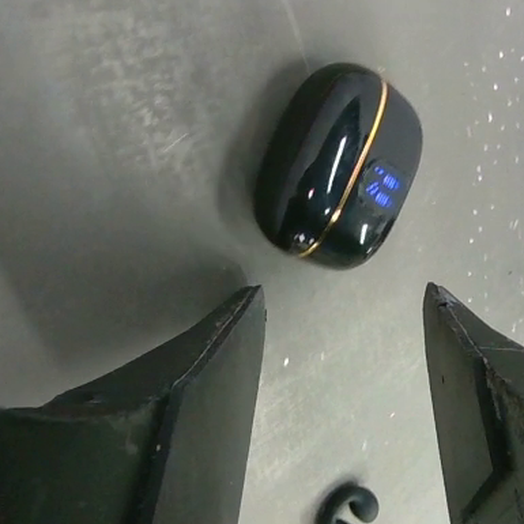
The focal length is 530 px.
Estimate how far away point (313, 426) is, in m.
0.189
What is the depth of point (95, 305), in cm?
12.2
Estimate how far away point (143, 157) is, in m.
0.120
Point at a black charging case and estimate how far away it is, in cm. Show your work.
Pixel: (342, 155)
Edges: (302, 256), (377, 75)
Apparent span = sqrt((377 - 302)^2 + (256 - 75)^2) = 196 px
Physical span ≈ 5.0 cm
Distance from the camera = focal length * physical span / apparent span = 530 * 5.0 / 196 = 13.5 cm
